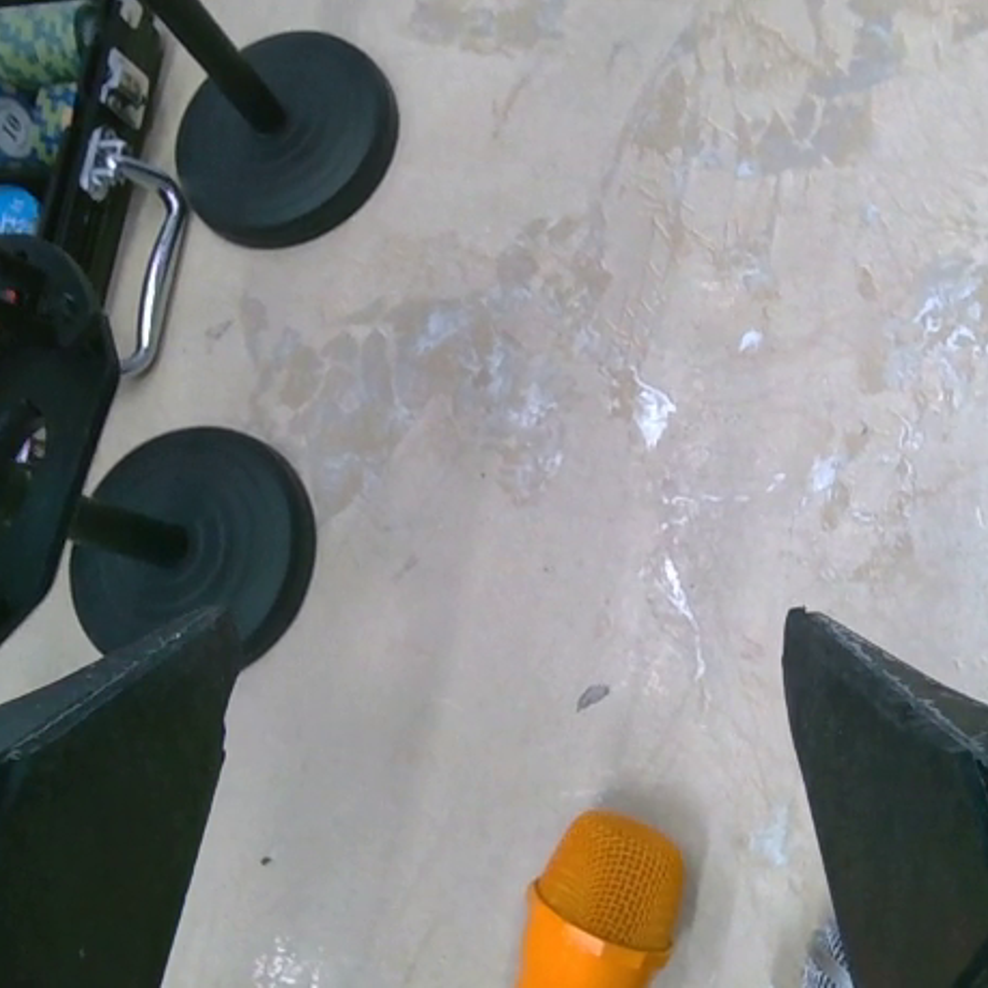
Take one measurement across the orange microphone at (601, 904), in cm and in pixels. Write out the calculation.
True span ≈ 4.8 cm
Edges: (528, 894), (679, 915)
Apparent span = √((679 - 528)² + (915 - 894)²) = 152 px
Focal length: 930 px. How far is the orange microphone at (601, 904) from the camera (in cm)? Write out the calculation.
Depth = focal length × true span / apparent span = 930 × 4.8 / 152 = 29.4 cm
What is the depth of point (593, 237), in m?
0.392
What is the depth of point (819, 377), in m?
0.355
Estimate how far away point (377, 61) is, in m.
0.442
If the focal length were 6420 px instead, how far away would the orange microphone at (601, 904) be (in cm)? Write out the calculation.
Depth = focal length × true span / apparent span = 6420 × 4.8 / 152 = 202.7 cm
